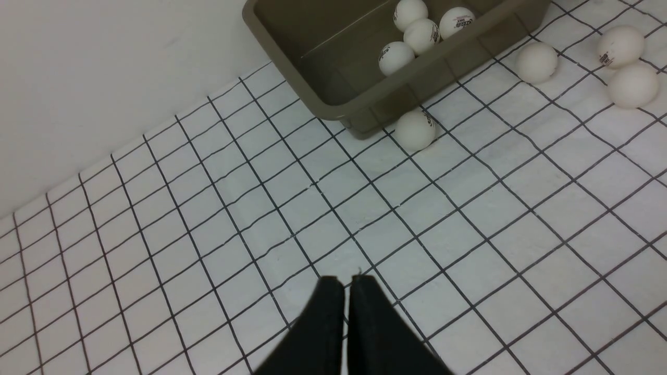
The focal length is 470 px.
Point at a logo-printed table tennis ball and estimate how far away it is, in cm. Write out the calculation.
Position in the image: (621, 43)
Endpoints: (614, 27), (627, 65)
Size in the image = √((627 - 614)² + (65 - 27)²) = 40 px
Real size ≈ 3.8 cm
Distance from the camera = focal length · real size / size in the image = 470 · 3.8 / 40 = 44.6 cm
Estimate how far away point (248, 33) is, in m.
0.57
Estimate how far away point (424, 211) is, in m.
0.44
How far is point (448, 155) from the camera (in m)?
0.47
